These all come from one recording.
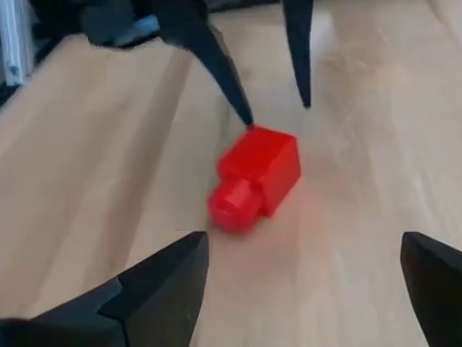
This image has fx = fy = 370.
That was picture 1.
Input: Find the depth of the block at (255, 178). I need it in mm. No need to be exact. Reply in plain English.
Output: Close to 189 mm.
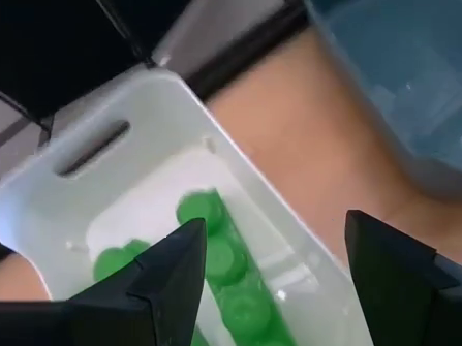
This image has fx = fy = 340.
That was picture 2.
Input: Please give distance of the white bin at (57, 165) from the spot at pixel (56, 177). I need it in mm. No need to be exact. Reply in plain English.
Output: 8 mm
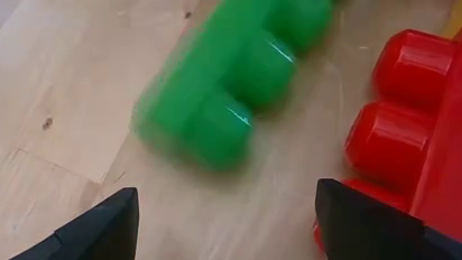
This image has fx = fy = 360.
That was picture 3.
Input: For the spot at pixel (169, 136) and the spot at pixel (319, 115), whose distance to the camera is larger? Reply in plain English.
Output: The spot at pixel (319, 115) is the farther one.
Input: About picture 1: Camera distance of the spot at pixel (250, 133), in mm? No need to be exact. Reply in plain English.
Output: The camera is 215 mm from the spot at pixel (250, 133).
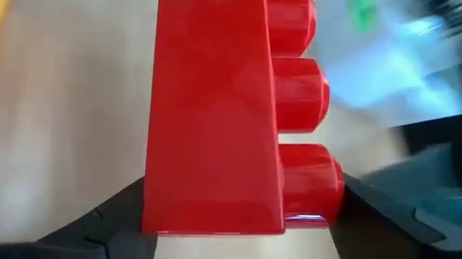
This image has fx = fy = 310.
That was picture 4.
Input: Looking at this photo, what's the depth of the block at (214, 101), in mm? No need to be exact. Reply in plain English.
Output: Looks like 82 mm.
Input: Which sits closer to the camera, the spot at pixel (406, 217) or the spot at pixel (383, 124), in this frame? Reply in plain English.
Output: The spot at pixel (406, 217) is closest.
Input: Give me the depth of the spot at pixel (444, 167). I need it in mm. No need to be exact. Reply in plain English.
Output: It's 241 mm away.
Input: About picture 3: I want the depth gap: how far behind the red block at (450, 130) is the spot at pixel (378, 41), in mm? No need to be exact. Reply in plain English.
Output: by 54 mm
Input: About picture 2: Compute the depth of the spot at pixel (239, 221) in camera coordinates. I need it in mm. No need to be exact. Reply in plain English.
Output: It's about 239 mm away.
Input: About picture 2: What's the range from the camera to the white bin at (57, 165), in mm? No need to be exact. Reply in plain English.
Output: I'd estimate 220 mm.
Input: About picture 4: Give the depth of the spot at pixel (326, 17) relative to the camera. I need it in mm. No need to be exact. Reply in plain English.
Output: Around 322 mm.
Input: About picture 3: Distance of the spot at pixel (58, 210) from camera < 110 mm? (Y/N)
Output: N
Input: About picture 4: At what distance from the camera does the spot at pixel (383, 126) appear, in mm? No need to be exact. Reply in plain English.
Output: Depth: 409 mm.
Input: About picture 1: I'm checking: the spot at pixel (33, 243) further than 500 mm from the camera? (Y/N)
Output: N
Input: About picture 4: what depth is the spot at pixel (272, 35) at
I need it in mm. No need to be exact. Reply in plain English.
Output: That's 99 mm.
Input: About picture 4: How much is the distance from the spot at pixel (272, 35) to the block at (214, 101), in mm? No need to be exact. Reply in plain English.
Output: Somewhere around 34 mm.
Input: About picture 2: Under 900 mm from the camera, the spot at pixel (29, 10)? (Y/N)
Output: N
